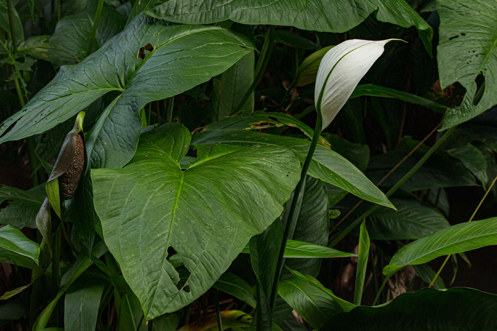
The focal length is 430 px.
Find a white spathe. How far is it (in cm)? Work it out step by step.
Pixel: (344, 73)
Endpoints: (323, 128), (367, 40)
Apparent span = √((367 − 323)² + (128 − 40)²) = 98 px
True span ≈ 11.3 cm
Distance from the camera = focal length × true span ÷ apparent span = 430 × 11.3 ÷ 98 = 49.6 cm
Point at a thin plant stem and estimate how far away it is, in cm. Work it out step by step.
Pixel: (295, 203)
Endpoints: (271, 308), (321, 91)
Apparent span = √((321 − 271)² + (308 − 91)²) = 223 px
True span ≈ 31.0 cm
Distance from the camera = focal length × true span ÷ apparent span = 430 × 31.0 ÷ 223 = 59.8 cm
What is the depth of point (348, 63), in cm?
47.8
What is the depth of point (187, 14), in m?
0.67
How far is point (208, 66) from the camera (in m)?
0.65
